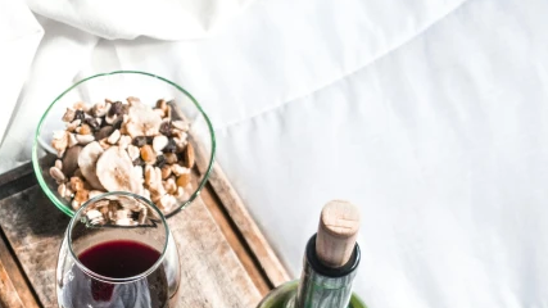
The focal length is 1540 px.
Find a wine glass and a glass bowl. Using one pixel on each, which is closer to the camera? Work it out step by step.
Wine glass: at (118, 302), depth ≈ 98.6 cm
Glass bowl: at (119, 94), depth ≈ 124.7 cm
Compare the depths: 98.6 < 124.7
Answer: wine glass
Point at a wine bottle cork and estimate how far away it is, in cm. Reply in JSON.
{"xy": [336, 232], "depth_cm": 85.5}
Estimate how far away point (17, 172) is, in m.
1.211
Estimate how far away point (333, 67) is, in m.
1.278
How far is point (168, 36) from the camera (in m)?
1.272
